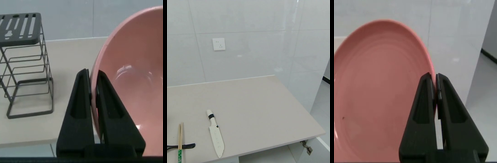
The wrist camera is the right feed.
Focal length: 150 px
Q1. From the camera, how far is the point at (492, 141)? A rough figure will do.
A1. 112 centimetres

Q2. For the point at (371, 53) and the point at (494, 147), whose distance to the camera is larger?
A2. the point at (494, 147)

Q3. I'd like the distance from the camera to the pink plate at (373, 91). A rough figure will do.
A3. 17 centimetres

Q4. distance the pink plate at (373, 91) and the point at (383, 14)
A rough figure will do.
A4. 80 centimetres

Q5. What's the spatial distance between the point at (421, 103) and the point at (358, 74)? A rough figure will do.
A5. 12 centimetres

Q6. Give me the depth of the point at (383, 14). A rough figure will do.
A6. 86 centimetres

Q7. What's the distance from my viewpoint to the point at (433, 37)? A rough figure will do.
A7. 99 centimetres

